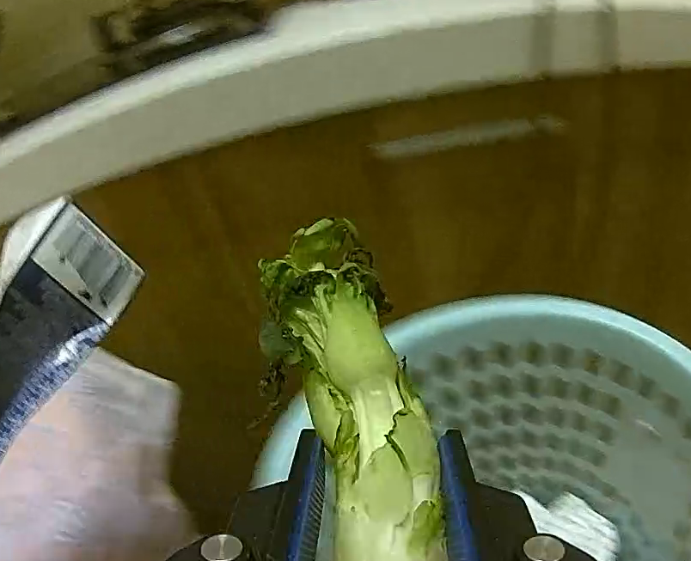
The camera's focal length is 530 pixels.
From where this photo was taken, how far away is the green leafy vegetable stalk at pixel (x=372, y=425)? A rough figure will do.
4 inches

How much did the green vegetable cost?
The photo can't show its price.

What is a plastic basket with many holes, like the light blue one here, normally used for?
It is normally used for holding things, or for washing and draining food.

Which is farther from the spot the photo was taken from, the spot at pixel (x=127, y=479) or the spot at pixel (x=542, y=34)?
The spot at pixel (x=542, y=34)

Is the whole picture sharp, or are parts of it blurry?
Parts of it are blurry, especially the background and the items at the left edge.

